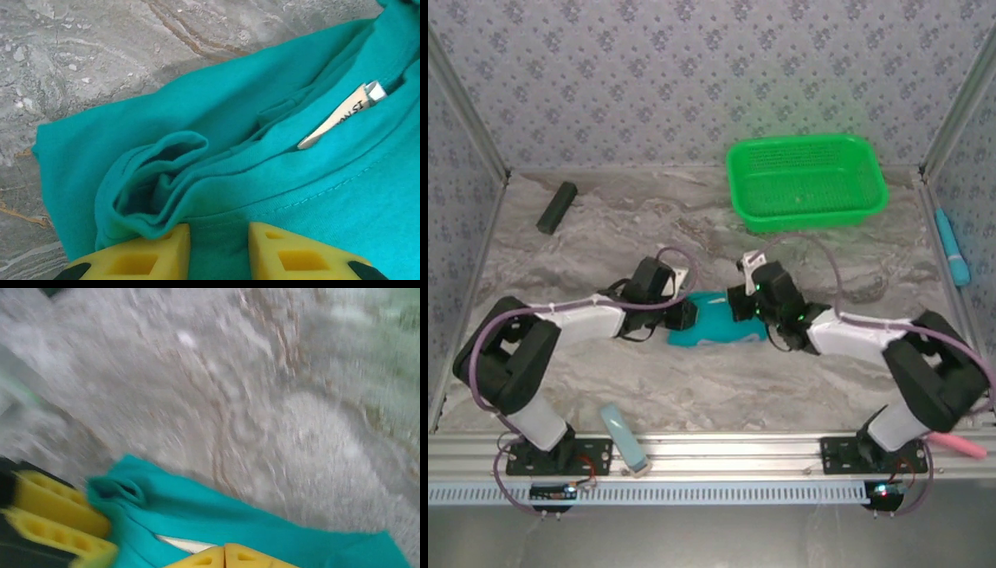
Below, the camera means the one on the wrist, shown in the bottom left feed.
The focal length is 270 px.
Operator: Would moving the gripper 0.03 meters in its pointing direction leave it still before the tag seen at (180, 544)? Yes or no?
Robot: yes
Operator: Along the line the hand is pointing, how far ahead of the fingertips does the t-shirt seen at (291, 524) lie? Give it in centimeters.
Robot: 6.3 centimeters
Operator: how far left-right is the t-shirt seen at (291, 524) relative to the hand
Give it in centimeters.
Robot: 4.2 centimeters to the right
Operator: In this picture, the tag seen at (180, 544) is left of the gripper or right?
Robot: left
